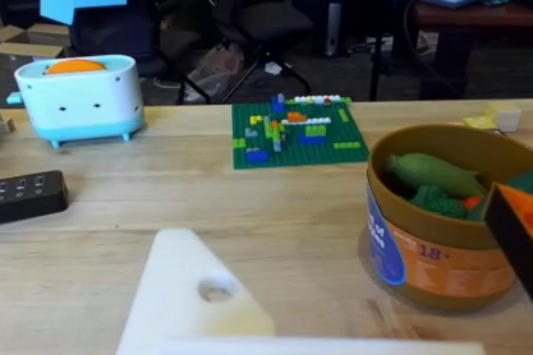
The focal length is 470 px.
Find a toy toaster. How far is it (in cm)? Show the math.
Position in the image: (79, 92)
Opposite edges: (70, 58), (78, 139)
Span in the image = sqrt((78 - 70)**2 + (139 - 58)**2) = 81 px
Physical span ~ 9.9 cm
Depth = focal length * physical span / span in the image = 470 * 9.9 / 81 = 57.4 cm
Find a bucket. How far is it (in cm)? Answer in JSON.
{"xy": [437, 257], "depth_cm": 33.9}
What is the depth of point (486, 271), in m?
0.337
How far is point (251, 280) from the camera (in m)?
0.406
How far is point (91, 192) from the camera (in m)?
0.518
